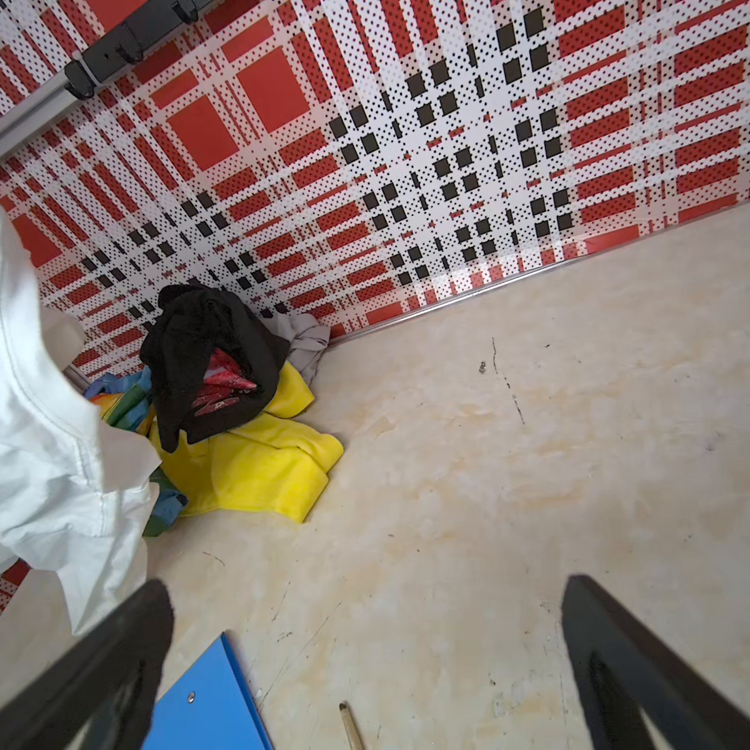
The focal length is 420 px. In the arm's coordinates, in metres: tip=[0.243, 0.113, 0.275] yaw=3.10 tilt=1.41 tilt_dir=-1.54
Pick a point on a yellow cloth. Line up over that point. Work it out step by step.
Yellow cloth: pixel (262, 467)
Going straight down, the gripper lands: below the picture
Gap right in the picture ≈ -0.244 m
Gap up in the picture ≈ 0.299 m
Picture right, in the arm's axes = (cos(yaw), sin(yaw)) = (cos(3.10), sin(3.10)) = (-0.999, 0.042)
Picture up, in the arm's axes = (-sin(yaw), cos(yaw)) = (-0.042, -0.999)
Move = gap right × picture right + gap up × picture up = -0.244 × (-0.999, 0.042) + 0.299 × (-0.042, -0.999) = (0.231, -0.309) m
Target = tip + move = (0.243, 0.113) + (0.231, -0.309) = (0.474, -0.196) m
Length of the move = √(0.231² + (-0.309)²) = 0.386 m
Lined up before the move (within 0.02 m)? 0.386 ≥ 0.02, so no
